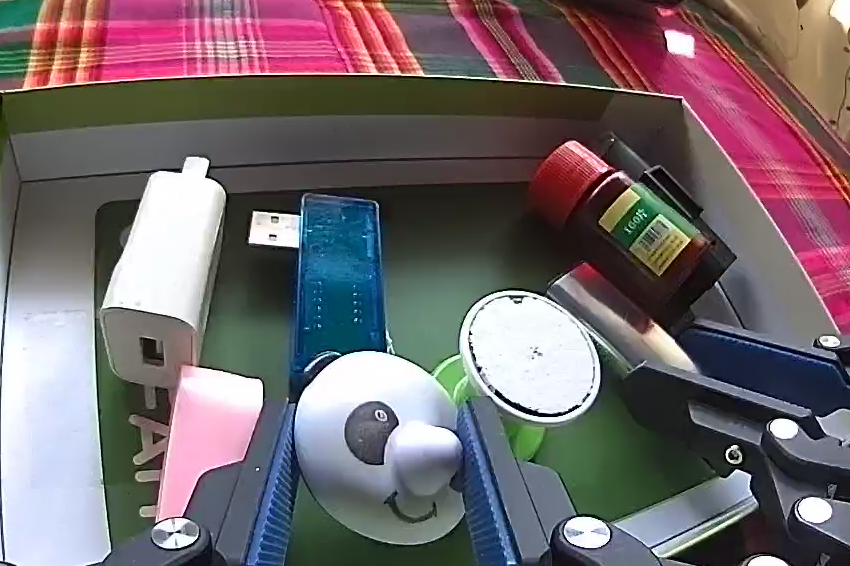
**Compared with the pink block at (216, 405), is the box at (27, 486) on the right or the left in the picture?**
left

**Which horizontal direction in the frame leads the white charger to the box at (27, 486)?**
left

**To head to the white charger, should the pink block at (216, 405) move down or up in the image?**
up

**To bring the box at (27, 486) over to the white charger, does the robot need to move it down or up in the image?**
up

